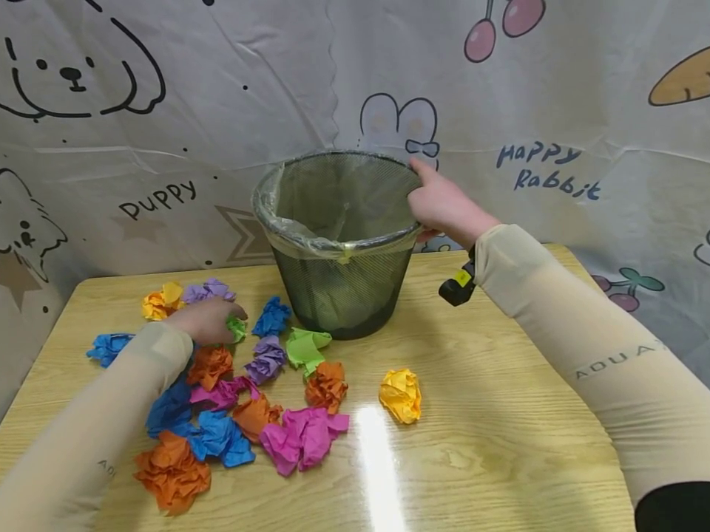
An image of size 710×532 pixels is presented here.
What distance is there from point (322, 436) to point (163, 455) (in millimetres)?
202

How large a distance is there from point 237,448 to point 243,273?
1.193 ft

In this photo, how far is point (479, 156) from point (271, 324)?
0.46 meters

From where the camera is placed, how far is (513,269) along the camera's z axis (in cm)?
35.4

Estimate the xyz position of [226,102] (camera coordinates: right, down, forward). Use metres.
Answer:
(-0.177, -0.250, 0.494)

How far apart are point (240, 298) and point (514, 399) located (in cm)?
49.2

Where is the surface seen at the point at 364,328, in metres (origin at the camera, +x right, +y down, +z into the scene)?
(0.015, 0.118, 0.630)

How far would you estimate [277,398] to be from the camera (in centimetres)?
54.4

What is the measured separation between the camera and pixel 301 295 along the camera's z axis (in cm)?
53.4

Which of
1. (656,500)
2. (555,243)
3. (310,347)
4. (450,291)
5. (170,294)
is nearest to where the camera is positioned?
(656,500)

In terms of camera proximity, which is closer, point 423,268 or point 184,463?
point 184,463

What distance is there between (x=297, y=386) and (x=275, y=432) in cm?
10.2

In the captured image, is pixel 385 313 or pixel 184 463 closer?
pixel 184 463

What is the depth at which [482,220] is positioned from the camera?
382mm

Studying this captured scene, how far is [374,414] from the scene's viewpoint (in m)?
0.53

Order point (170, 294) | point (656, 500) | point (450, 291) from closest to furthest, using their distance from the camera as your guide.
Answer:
point (656, 500), point (450, 291), point (170, 294)

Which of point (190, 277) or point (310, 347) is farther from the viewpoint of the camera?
point (190, 277)

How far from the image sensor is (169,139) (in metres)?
0.52

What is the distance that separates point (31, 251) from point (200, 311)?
0.43 m

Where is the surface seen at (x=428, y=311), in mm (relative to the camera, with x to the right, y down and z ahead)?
(130, 91, 669)

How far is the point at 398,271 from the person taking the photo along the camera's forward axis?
1.867 feet

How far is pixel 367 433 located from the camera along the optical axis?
510 mm

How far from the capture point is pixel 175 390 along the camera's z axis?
1.618 ft
